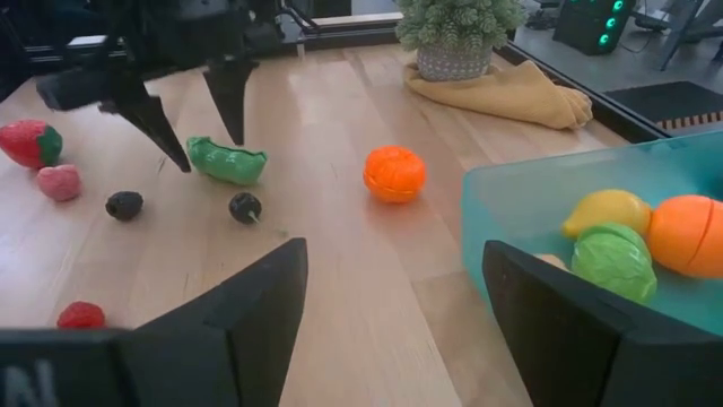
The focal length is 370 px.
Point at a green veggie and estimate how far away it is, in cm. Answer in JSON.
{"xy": [234, 165], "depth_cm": 32.0}
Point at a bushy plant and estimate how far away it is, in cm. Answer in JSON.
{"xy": [465, 24], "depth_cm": 39.6}
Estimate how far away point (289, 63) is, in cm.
56.6
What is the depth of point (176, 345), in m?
0.045
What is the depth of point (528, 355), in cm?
8.4
